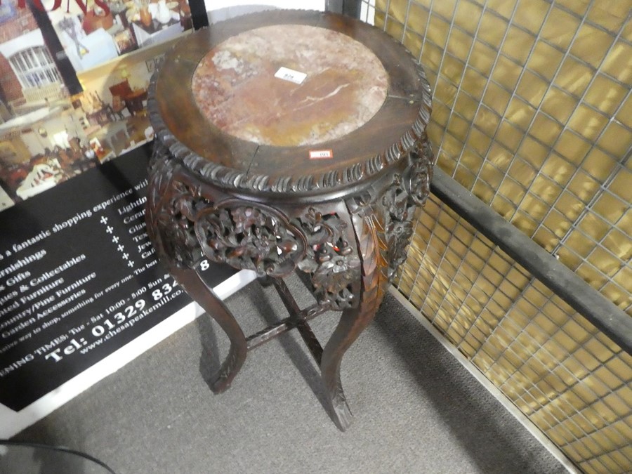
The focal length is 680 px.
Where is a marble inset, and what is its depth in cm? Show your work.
Position in the image: (284, 100)
Opposite edges: (192, 86), (387, 83)
Apparent size = sqrt((387 - 192)^2 + (86 - 83)^2) = 195 px
True size ≈ 30.5 cm
Depth = focal length * true size / apparent size = 680 * 30.5 / 195 = 106.4 cm
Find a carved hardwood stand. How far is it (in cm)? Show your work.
Position in the image: (290, 171)
Opposite edges: (281, 14), (340, 427)
Apparent size = sqrt((340 - 281)^2 + (427 - 14)^2) = 417 px
True size ≈ 63.7 cm
Depth = focal length * true size / apparent size = 680 * 63.7 / 417 = 103.9 cm
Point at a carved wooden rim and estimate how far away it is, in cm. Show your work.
Position in the image: (294, 181)
Opposite edges: (172, 156), (425, 128)
Apparent size = sqrt((425 - 172)^2 + (156 - 128)^2) = 255 px
True size ≈ 36.0 cm
Depth = focal length * true size / apparent size = 680 * 36.0 / 255 = 96.0 cm
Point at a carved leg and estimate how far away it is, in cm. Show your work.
Position in the image: (356, 316)
Opposite edges: (337, 425), (377, 221)
Apparent size = sqrt((377 - 337)^2 + (425 - 221)^2) = 208 px
True size ≈ 34.3 cm
Depth = focal length * true size / apparent size = 680 * 34.3 / 208 = 112.1 cm
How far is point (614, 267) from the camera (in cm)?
115.6
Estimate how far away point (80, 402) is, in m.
1.63
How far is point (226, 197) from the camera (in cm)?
100.1
